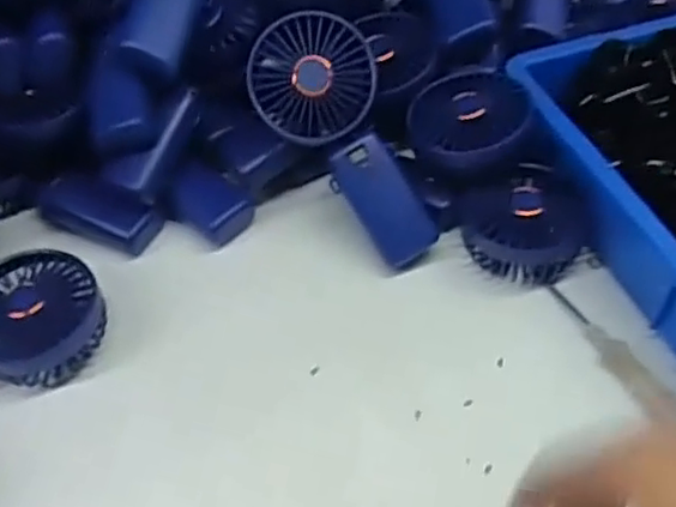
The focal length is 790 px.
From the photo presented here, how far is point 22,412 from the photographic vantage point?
1.631 ft

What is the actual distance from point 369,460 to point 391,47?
31.8cm

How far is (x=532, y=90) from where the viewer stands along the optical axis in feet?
1.859

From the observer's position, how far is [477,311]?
55.2 centimetres

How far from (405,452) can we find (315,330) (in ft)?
0.347

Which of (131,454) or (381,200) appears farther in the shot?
(381,200)

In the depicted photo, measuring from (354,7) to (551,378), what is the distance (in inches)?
12.65

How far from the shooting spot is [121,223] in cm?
57.4

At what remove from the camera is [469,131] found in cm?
55.9

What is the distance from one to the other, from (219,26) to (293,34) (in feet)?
0.217

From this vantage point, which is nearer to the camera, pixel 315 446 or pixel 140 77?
pixel 315 446

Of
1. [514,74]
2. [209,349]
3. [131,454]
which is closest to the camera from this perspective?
[131,454]

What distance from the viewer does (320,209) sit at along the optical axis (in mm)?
604

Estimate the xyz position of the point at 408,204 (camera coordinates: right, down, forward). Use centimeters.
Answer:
(4.9, -3.4, 56.0)

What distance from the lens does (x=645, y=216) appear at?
1.625 feet

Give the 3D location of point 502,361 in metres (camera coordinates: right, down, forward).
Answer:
(0.109, 0.072, 0.524)

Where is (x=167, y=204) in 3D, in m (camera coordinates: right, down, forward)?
(-0.124, -0.035, 0.579)

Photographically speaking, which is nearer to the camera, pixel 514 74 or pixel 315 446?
pixel 315 446

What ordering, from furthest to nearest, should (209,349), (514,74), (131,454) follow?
(514,74) → (209,349) → (131,454)

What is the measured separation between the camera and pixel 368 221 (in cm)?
56.4

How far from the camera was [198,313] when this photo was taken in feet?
1.795

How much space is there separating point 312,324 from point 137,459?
14.5 cm

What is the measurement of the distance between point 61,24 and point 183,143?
113 mm
